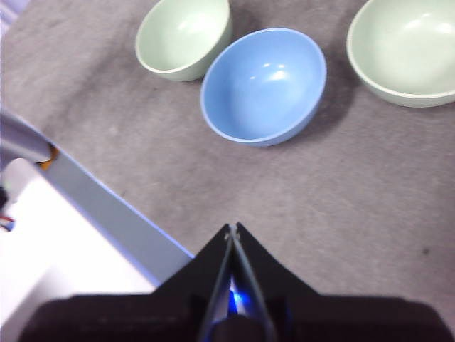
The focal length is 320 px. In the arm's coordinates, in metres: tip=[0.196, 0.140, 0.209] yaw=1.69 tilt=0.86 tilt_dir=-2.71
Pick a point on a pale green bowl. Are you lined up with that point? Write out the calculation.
Pale green bowl: at (182, 33)
Going straight down, the gripper lands at: (302, 282)
Offset right in the image ≈ -0.141 m
Offset up in the image ≈ 0.340 m
Image right, in the arm's axes = (cos(yaw), sin(yaw)) = (cos(1.69), sin(1.69)) = (-0.119, 0.993)
Image up, in the arm's axes = (-sin(yaw), cos(yaw)) = (-0.993, -0.119)
Move = offset right × image right + offset up × image up = -0.141 × (-0.119, 0.993) + 0.340 × (-0.993, -0.119) = (-0.321, -0.180) m
Goal = tip + move = (0.196, 0.140) + (-0.321, -0.180) = (-0.125, -0.040) m
Length of the move = √((-0.321)² + (-0.180)²) = 0.368 m
Lined up (within 0.02 m)? 0.368 ≥ 0.02, so no
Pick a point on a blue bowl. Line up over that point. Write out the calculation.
Blue bowl: at (261, 92)
Going straight down, the gripper lands at: (302, 282)
Offset right in the image ≈ -0.030 m
Offset up in the image ≈ 0.219 m
Image right, in the arm's axes = (cos(yaw), sin(yaw)) = (cos(1.69), sin(1.69)) = (-0.119, 0.993)
Image up, in the arm's axes = (-sin(yaw), cos(yaw)) = (-0.993, -0.119)
Move = offset right × image right + offset up × image up = -0.030 × (-0.119, 0.993) + 0.219 × (-0.993, -0.119) = (-0.214, -0.056) m
Goal = tip + move = (0.196, 0.140) + (-0.214, -0.056) = (-0.018, 0.084) m
Length of the move = √((-0.214)² + (-0.056)²) = 0.221 m
Lined up to begin with (within 0.02 m)? 0.221 ≥ 0.02, so no
